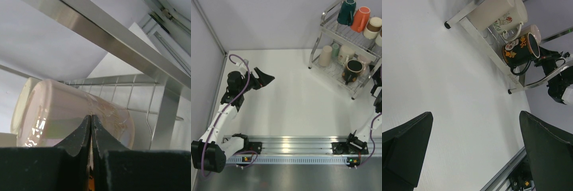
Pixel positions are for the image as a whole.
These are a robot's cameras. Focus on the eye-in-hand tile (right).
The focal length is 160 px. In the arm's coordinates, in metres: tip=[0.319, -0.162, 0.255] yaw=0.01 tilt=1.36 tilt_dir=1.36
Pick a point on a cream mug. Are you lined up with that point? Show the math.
Cream mug: at (504, 13)
Going straight down, the gripper lands at: (388, 137)
Offset right in the picture ≈ 0.208 m
Offset up in the picture ≈ 0.382 m
Picture right, in the arm's axes = (cos(yaw), sin(yaw)) = (cos(0.01), sin(0.01)) = (1.000, 0.010)
Picture up, in the arm's axes = (-sin(yaw), cos(yaw)) = (-0.010, 1.000)
Move = offset right · picture right + offset up · picture up = 0.208 · (1.000, 0.010) + 0.382 · (-0.010, 1.000) = (0.204, 0.384) m
Goal = tip + move = (0.319, -0.162) + (0.204, 0.384) = (0.523, 0.222) m
Length of the move = √(0.204² + 0.384²) = 0.435 m
Lined up (within 0.02 m)? 0.435 ≥ 0.02, so no
